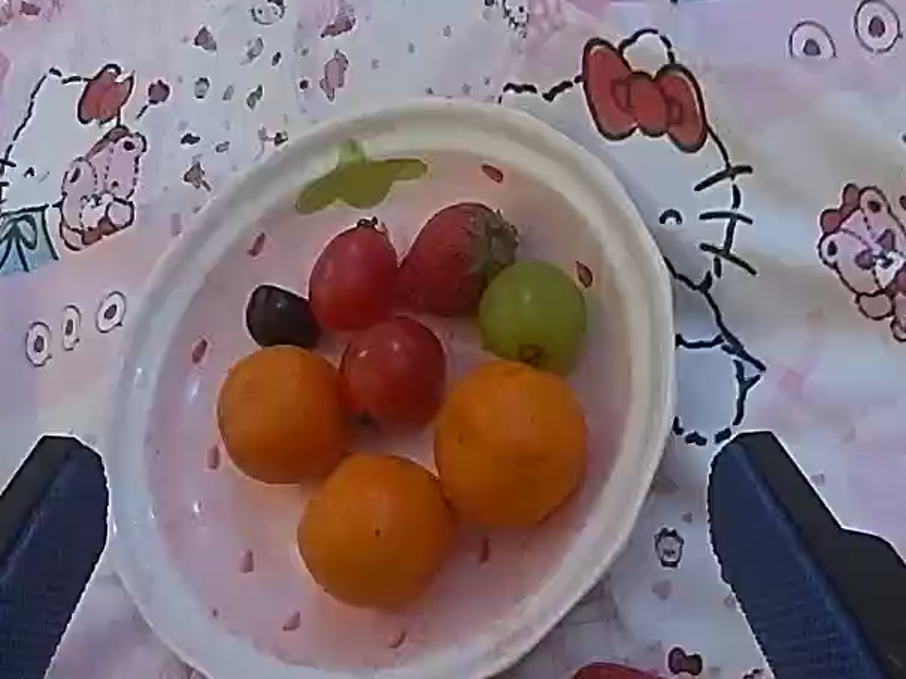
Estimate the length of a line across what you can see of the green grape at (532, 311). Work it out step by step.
Real span ≈ 3.1 cm
Edge pixels: (479, 299), (587, 325)
Apparent span = √((587 − 479)² + (325 − 299)²) = 111 px
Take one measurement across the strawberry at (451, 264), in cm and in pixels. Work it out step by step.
Real span ≈ 3.9 cm
Edge pixels: (415, 311), (493, 211)
Apparent span = √((493 − 415)² + (311 − 211)²) = 127 px
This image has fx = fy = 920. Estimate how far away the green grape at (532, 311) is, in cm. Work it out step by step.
Distance = focal length × real span / apparent span = 920 × 3.1 / 111 = 25.7 cm
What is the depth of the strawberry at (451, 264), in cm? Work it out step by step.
Distance = focal length × real span / apparent span = 920 × 3.9 / 127 = 28.3 cm
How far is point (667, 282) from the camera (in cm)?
23.6
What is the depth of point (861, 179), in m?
0.23
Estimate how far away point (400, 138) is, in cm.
31.7
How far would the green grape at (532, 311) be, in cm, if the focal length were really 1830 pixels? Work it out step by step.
Distance = focal length × real span / apparent span = 1830 × 3.1 / 111 = 51.1 cm
